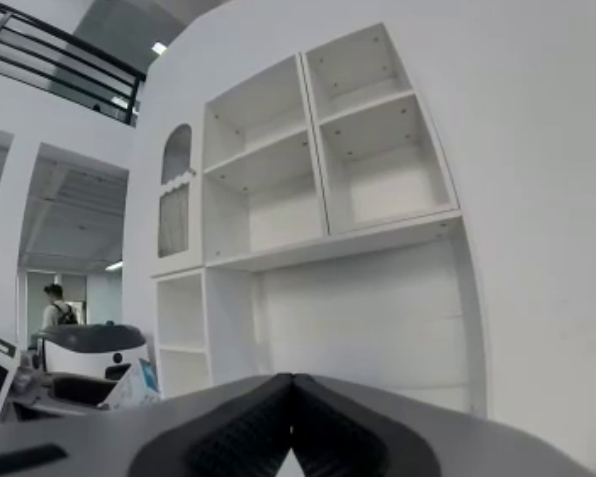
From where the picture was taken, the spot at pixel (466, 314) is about 57.9 cm away.
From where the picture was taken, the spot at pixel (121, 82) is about 223.1 cm away.
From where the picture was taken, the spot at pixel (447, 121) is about 66.3 cm away.
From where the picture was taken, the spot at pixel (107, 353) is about 98.5 cm away.
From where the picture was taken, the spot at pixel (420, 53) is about 75.7 cm away.
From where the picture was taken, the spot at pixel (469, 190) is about 52.2 cm away.
